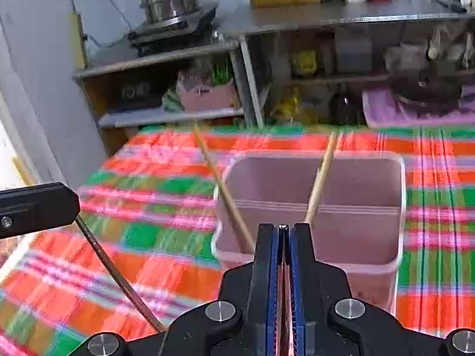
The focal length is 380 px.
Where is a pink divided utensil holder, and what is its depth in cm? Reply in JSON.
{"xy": [361, 214], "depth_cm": 28.0}
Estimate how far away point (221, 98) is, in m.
1.392
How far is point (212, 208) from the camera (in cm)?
48.1
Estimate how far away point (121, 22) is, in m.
1.698
